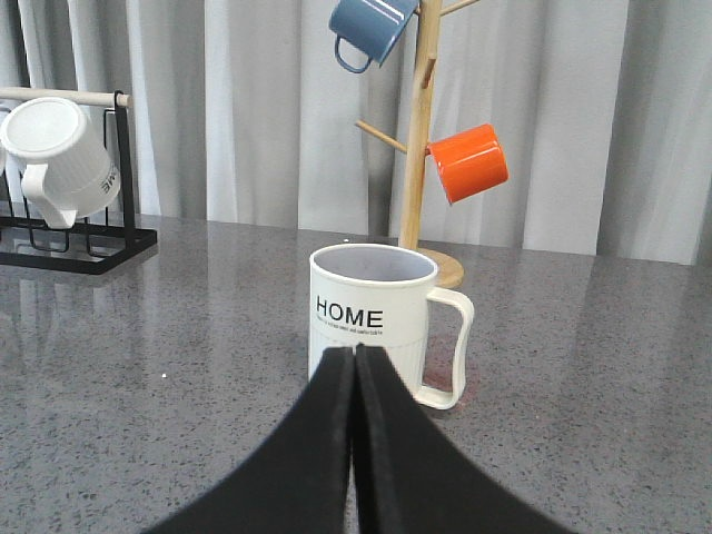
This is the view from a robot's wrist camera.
* **distance to pixel (664, 230) minus distance to pixel (379, 354):** 60.3 centimeters.
* **pixel (102, 101) depth value:** 57.7 centimeters.
* **pixel (620, 28) camera depth:** 64.2 centimeters.
* **pixel (234, 511) or pixel (276, 267) in front:** Pixel (234, 511).
